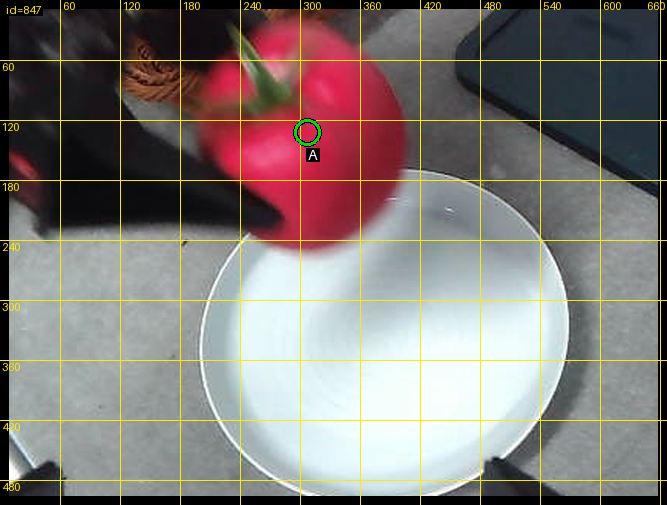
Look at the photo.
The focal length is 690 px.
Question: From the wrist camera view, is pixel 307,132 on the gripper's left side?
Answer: No.

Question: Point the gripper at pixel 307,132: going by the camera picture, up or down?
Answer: Up.

